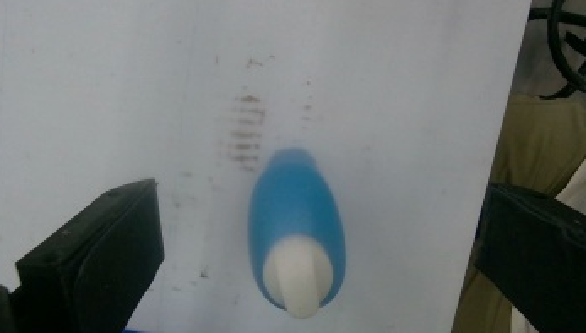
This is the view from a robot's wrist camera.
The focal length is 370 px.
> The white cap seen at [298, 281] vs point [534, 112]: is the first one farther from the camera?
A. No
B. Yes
A
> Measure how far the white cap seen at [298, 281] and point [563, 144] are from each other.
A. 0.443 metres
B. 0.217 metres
A
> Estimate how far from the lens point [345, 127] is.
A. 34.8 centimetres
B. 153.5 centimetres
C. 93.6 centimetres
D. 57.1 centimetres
A
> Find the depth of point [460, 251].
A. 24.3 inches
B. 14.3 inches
B
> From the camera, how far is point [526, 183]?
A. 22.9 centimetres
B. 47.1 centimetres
B
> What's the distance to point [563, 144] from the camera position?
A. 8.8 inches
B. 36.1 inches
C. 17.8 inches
C
